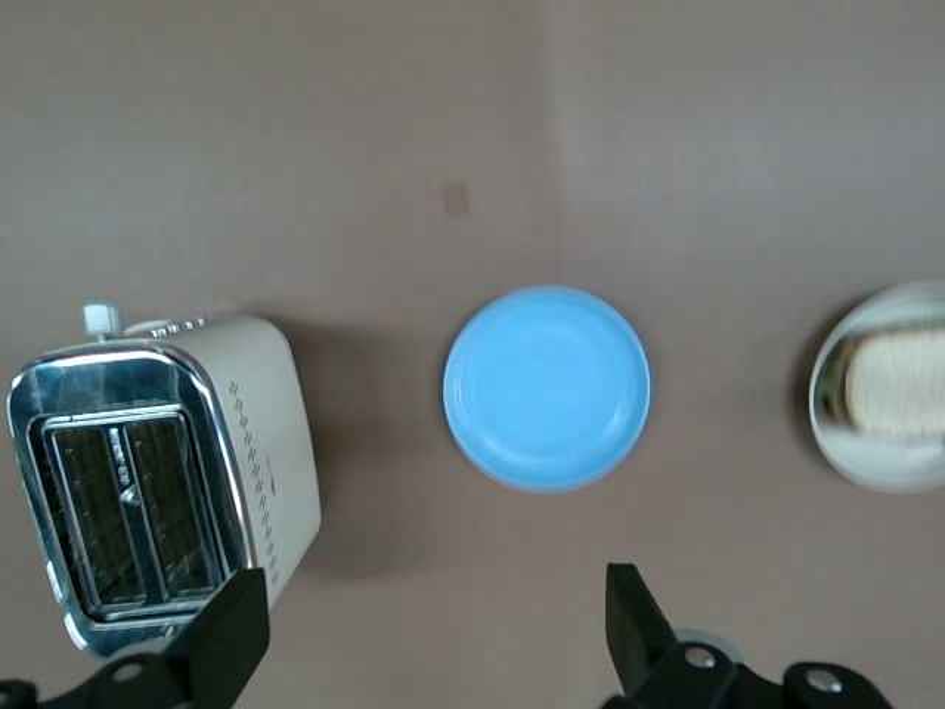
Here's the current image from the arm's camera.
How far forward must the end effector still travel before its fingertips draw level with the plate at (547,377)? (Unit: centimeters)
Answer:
~40.3 centimeters.
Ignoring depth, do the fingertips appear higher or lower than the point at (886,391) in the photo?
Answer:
Lower.
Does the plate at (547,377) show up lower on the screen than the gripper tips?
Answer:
No.
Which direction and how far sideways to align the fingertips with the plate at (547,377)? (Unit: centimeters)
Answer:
7.8 centimeters to the right.
